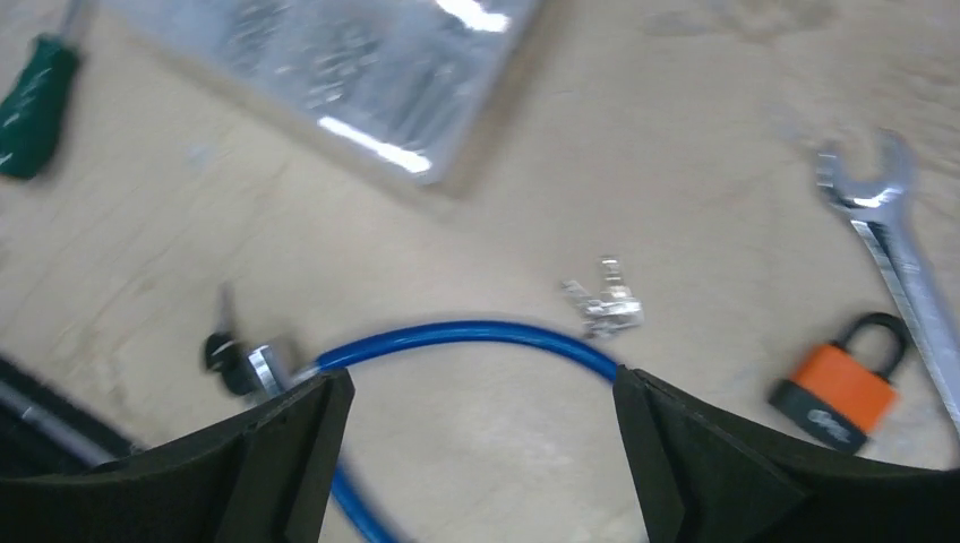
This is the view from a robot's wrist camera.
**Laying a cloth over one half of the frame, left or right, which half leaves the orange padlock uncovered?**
left

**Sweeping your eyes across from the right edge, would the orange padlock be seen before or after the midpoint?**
before

